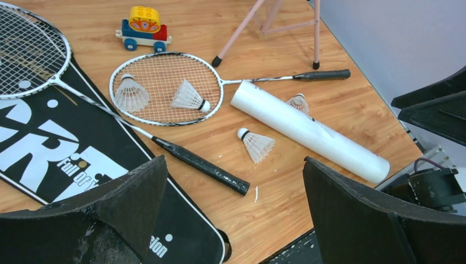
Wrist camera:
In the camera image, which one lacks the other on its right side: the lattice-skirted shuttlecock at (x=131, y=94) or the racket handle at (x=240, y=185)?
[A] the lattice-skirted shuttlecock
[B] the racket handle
[B] the racket handle
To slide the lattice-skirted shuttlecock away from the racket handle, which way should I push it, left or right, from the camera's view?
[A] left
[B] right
[A] left
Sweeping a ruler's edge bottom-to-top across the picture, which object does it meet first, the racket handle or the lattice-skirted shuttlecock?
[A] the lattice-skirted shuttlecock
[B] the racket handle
[B] the racket handle
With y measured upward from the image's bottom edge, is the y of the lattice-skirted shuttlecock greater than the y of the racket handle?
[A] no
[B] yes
[B] yes
